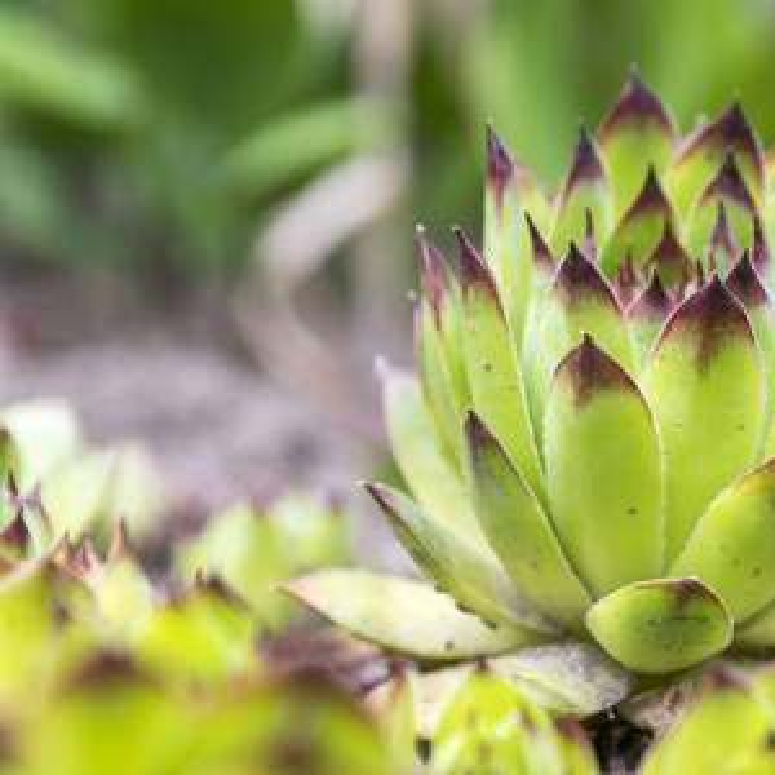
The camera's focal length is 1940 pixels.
Looking through the camera, the fleshy leaf located at column 703, row 404 is about 8.4 inches away.
Looking through the camera, the point at column 652, row 419 is about 8.3 inches away.
Looking through the camera, the houseleek rosette located at column 665, row 412 is about 8.4 inches away.
Looking through the camera, the point at column 432, row 479 is about 9.7 inches away.
Looking through the camera, the point at column 667, row 443 is about 8.5 inches away.
Looking through the camera, the point at column 117, row 587 is about 8.8 inches away.
The fleshy leaf located at column 703, row 404 and the houseleek rosette located at column 665, row 412 sit about 0.2 inches from each other.
